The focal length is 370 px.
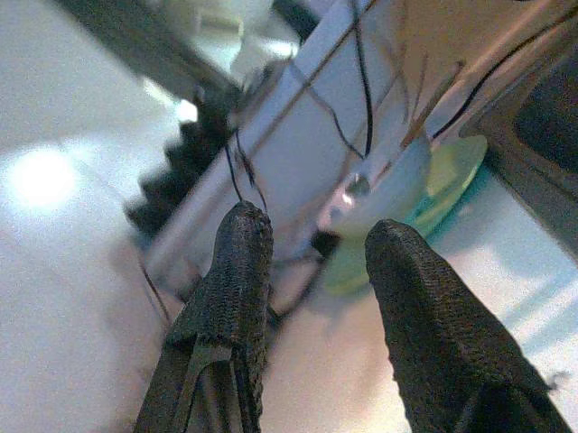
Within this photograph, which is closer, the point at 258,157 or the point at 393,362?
the point at 393,362

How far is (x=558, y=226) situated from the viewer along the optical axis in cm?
20.2

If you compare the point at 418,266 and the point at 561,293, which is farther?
the point at 561,293

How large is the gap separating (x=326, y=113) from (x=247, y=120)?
0.400ft

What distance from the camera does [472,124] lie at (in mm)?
417

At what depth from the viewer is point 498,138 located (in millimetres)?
342

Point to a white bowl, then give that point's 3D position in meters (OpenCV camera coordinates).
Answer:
(384,185), at (0.088, -0.034, 0.327)

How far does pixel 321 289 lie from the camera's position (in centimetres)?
46.6

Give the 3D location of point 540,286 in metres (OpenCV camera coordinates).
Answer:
(0.134, 0.033, 0.186)

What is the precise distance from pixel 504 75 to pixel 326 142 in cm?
24.6

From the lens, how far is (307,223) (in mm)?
611

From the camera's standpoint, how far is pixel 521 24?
0.430 m

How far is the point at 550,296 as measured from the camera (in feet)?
0.582

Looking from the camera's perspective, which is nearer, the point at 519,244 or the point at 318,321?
the point at 519,244

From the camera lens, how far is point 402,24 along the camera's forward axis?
46.1cm

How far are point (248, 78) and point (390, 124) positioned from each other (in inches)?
8.54

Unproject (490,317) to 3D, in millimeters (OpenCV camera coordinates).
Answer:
(36, 17, 64)

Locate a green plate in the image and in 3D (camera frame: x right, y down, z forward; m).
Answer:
(433, 193), at (0.150, -0.030, 0.365)

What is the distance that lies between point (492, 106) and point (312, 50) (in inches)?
9.62
